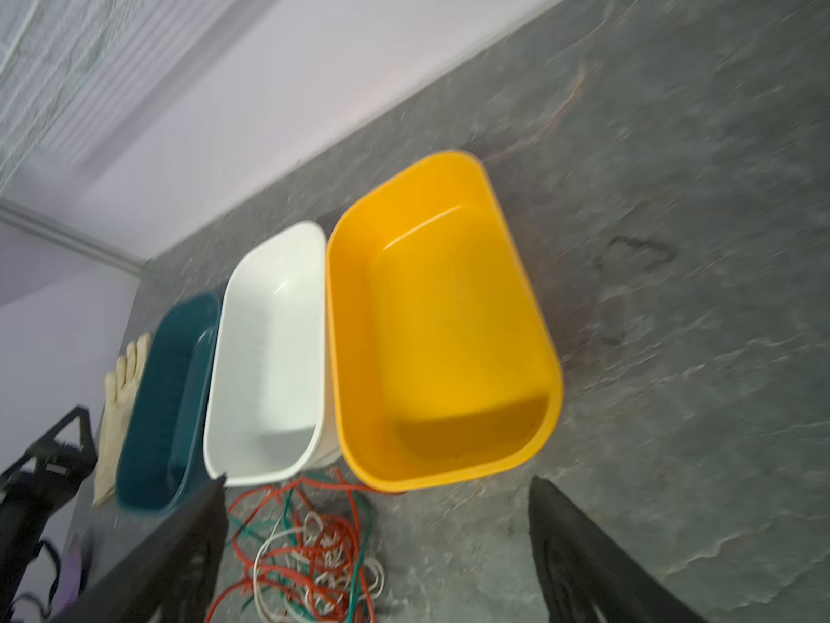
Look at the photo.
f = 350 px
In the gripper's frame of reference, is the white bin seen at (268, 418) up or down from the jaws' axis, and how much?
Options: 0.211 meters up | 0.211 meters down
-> 0.211 meters down
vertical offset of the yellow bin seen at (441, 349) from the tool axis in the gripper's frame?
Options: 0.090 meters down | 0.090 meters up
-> 0.090 meters down
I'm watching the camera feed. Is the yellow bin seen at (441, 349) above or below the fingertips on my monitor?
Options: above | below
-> above
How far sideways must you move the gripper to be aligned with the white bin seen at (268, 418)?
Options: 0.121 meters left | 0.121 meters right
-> 0.121 meters left
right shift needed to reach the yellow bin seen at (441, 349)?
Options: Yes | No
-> Yes
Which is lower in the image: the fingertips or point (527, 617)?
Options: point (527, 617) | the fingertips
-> point (527, 617)
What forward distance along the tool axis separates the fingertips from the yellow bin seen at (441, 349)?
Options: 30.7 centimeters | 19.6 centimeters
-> 19.6 centimeters
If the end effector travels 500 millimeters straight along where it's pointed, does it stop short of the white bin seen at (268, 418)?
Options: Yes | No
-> No
